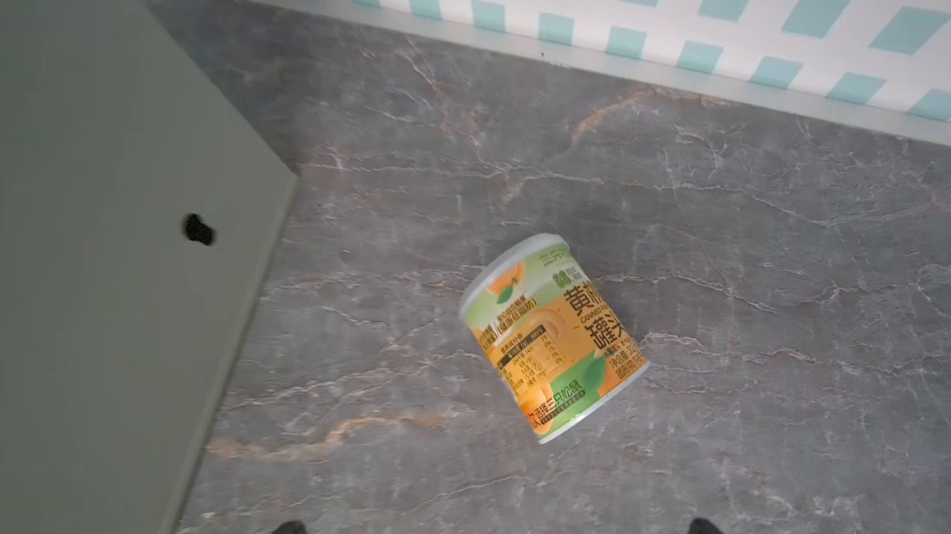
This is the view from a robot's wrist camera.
need width of the can
Approx. 67 millimetres.

Could you estimate how far the can is from the camera?
Approx. 211 millimetres.

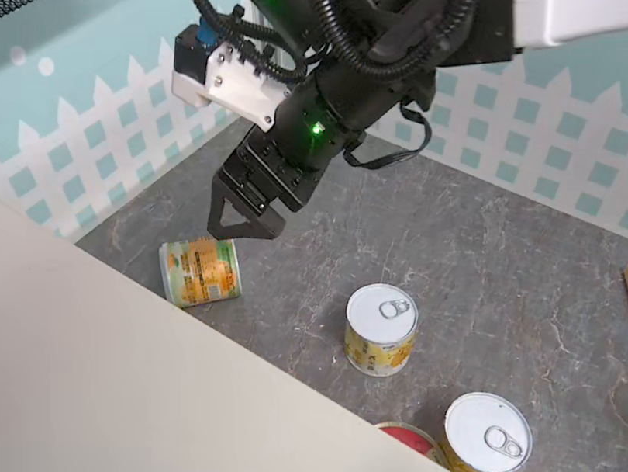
need width of the Progresso can near <380, 308>
Approx. 71 millimetres.

Could you estimate how far the Progresso can near <380, 308> is from the camera?
Approx. 559 millimetres.

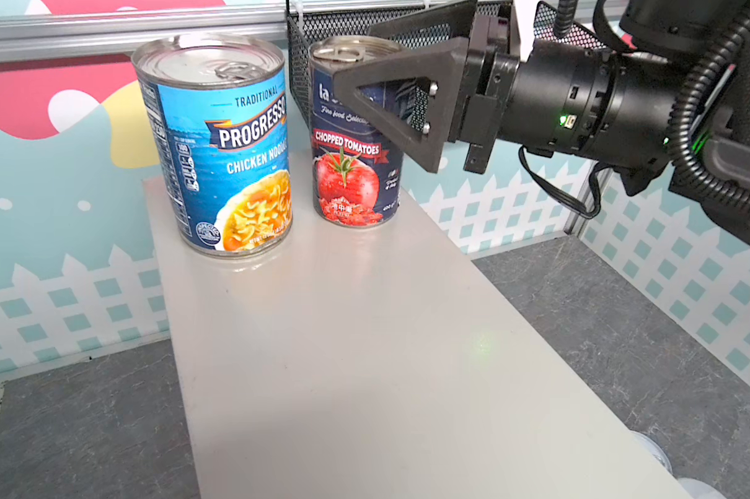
Could you estimate how far the Progresso can near <212, 79> is from the camera?
Approx. 222 millimetres.

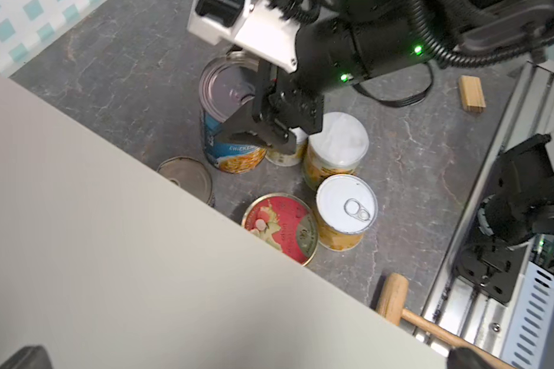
Could you estimate how far the lid near <344, 198> is from the camera?
Approx. 492 millimetres.

